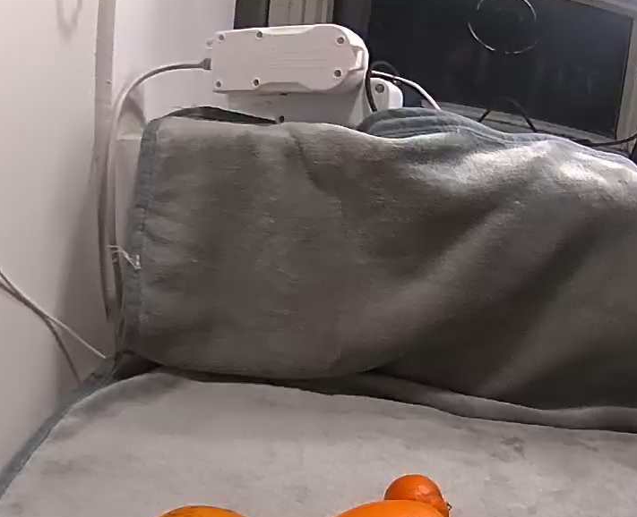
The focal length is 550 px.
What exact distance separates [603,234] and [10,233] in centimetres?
41.1

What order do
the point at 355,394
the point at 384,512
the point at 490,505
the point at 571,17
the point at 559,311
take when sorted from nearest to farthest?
1. the point at 384,512
2. the point at 490,505
3. the point at 559,311
4. the point at 355,394
5. the point at 571,17

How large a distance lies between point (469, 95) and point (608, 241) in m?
0.853

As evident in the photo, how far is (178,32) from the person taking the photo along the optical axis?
0.514 metres

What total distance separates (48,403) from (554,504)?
372 millimetres

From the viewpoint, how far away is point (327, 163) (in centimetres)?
38.6

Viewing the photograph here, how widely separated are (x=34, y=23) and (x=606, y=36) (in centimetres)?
113.1

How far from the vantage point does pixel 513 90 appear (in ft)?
3.678

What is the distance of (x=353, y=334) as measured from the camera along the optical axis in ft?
1.315

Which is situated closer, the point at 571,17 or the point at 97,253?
the point at 97,253

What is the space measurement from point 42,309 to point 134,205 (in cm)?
10.1

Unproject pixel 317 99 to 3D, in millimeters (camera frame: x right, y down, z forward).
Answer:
(-2, -124, 415)

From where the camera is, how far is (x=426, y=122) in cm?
37.4

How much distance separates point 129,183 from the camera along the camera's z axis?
41.2 cm

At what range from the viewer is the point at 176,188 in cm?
40.2

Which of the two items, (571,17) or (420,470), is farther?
(571,17)

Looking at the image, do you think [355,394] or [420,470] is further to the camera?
[355,394]

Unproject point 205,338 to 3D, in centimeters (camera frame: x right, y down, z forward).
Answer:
(-8.7, 6.0, 41.4)

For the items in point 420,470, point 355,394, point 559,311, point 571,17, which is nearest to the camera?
point 420,470

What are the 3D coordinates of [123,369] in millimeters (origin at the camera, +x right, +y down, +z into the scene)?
(-157, 84, 414)

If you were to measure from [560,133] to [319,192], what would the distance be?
0.905m

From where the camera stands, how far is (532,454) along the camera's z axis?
14.19 inches

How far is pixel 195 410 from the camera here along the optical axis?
38.8 centimetres
